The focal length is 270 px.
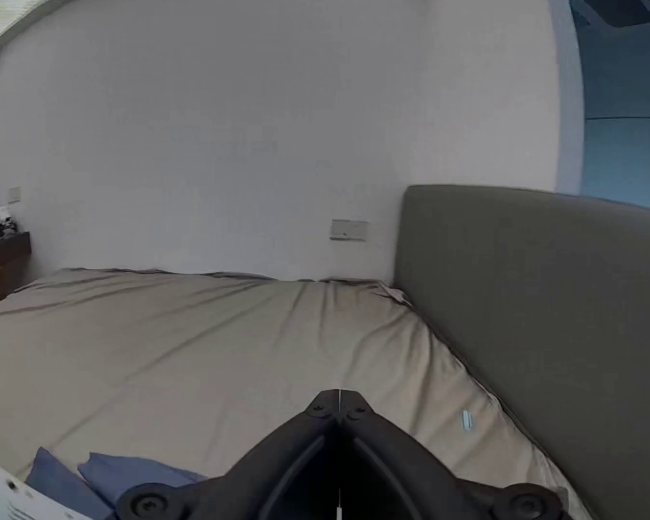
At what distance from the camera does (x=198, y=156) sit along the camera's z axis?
1.14 meters

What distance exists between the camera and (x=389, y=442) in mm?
68

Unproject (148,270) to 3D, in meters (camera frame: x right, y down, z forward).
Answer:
(-0.911, 0.040, 1.241)

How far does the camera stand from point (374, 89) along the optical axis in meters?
1.14

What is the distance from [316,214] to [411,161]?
53.1 centimetres

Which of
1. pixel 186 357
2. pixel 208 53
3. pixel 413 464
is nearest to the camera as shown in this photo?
pixel 413 464

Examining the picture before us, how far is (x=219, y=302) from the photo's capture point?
0.99m

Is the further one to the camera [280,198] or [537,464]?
[280,198]

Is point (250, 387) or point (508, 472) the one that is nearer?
point (508, 472)

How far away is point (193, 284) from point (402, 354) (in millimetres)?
923

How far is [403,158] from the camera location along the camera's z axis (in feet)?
4.06

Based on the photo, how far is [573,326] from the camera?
1.126 ft

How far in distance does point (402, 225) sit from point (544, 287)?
0.86m

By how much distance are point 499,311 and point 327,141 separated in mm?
999

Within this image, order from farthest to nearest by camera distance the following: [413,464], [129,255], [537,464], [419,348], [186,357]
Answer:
[129,255]
[419,348]
[186,357]
[537,464]
[413,464]

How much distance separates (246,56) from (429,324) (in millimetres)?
1411

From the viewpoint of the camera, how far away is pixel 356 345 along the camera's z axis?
777 millimetres

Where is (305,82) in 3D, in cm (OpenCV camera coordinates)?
(-9.8, -81.8, 110.6)

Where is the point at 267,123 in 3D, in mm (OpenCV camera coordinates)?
(-265, -621, 1141)

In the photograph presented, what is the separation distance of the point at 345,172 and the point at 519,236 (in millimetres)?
872

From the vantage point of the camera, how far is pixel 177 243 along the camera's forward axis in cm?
123.1

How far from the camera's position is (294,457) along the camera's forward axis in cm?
6.5

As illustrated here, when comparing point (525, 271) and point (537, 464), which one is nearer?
point (537, 464)
